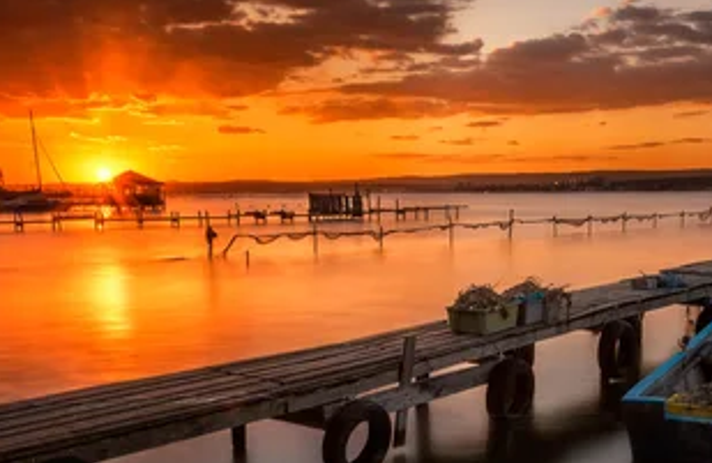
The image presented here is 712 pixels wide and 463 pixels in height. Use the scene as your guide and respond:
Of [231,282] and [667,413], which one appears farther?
[231,282]

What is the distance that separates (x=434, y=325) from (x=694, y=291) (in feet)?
26.0

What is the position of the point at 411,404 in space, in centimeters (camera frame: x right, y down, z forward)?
(80, 248, 1161)

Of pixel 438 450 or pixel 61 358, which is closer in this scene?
pixel 438 450

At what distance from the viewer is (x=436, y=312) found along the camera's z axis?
28.0 metres

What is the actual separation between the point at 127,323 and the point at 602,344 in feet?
52.8

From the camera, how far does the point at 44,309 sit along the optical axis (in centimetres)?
3054

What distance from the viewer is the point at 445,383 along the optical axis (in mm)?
12207

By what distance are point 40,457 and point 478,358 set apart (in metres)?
6.77

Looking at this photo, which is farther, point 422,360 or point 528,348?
point 528,348

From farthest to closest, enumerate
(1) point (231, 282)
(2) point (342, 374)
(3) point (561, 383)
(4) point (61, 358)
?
(1) point (231, 282) → (4) point (61, 358) → (3) point (561, 383) → (2) point (342, 374)

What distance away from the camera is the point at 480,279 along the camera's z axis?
39352 millimetres

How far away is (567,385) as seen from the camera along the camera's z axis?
16396mm

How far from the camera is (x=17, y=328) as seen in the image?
87.8 feet

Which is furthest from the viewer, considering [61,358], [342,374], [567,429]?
[61,358]

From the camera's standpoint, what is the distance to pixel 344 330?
25.0 m

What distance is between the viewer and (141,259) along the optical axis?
5011 centimetres

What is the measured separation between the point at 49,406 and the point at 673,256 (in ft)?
156

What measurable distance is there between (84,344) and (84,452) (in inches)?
627

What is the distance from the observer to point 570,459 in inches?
472

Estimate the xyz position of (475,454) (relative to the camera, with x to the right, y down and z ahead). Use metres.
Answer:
(1.83, 3.42, 12.26)

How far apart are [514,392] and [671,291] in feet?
20.4

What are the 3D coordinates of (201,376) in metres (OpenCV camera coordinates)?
(-1.99, 1.92, 10.99)
